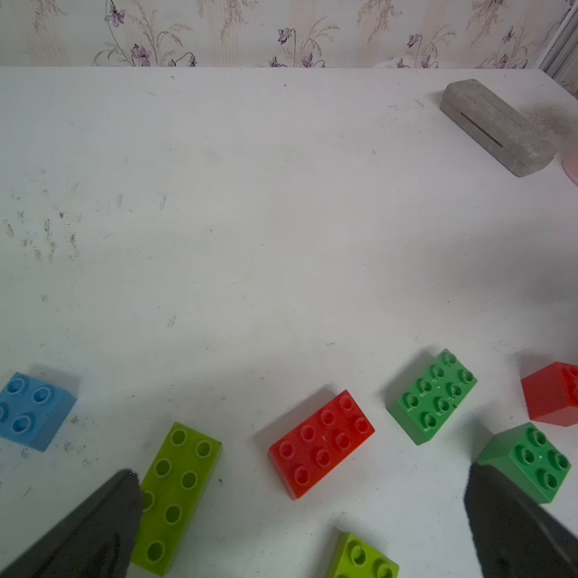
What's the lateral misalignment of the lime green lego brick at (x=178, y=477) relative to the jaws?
Close to 2.8 in left.

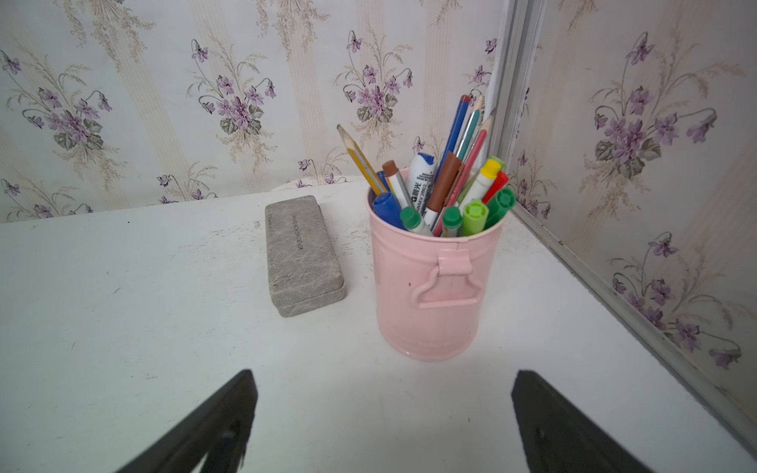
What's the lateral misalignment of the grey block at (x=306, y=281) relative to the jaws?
Close to 2.8 in left.

